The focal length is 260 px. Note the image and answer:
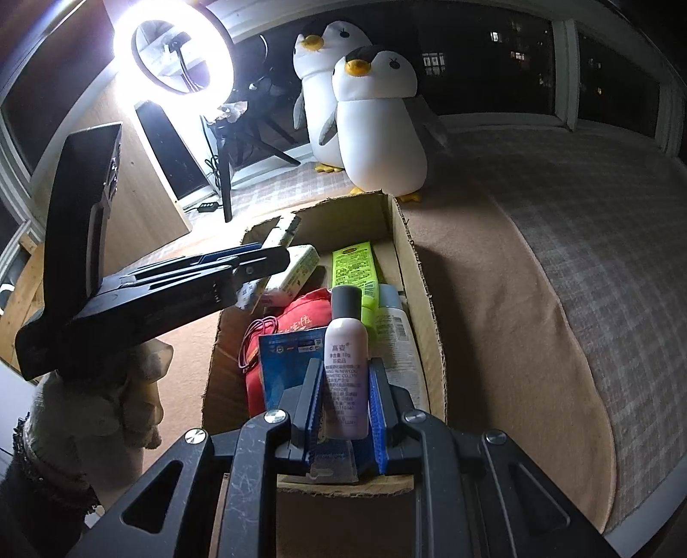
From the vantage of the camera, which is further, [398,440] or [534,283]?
[534,283]

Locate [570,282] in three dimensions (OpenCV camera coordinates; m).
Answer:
(0.246, -0.017, 0.212)

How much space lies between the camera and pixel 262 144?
1.471 feet

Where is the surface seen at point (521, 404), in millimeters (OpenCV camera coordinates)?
(143, 86, 167)

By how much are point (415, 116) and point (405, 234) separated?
16.4 cm

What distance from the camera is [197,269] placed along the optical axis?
0.107 m

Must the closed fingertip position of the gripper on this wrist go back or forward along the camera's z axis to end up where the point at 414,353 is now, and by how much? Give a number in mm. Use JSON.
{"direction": "forward", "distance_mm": 65}

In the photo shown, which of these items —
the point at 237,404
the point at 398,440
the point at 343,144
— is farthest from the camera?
the point at 343,144

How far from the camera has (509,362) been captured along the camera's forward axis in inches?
7.48

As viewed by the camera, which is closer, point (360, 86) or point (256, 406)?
point (256, 406)

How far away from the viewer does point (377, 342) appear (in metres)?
0.185

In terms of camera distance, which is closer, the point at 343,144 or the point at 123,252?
the point at 343,144

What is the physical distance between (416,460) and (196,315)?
97 millimetres

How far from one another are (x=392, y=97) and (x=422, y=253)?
0.183 metres

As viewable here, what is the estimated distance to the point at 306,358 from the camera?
0.566ft

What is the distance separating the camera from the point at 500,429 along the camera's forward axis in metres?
0.163

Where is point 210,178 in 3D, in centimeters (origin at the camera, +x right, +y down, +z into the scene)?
(-29.9, -26.5, 49.2)

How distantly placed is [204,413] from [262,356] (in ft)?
0.223

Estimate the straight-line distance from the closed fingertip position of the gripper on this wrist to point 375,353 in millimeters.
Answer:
65

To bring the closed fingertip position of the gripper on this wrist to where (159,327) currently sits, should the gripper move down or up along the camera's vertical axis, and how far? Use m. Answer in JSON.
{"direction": "up", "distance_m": 0.025}

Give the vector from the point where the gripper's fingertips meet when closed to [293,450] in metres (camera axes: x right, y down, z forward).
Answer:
(-0.016, 0.007, -0.063)

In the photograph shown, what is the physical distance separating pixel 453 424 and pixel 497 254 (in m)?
0.183

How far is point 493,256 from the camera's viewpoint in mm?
252

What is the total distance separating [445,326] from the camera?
0.226 m

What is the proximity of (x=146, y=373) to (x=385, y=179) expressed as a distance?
1.034 ft

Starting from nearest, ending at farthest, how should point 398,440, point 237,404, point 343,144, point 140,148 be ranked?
point 398,440
point 237,404
point 343,144
point 140,148

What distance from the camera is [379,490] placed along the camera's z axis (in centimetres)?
11.5
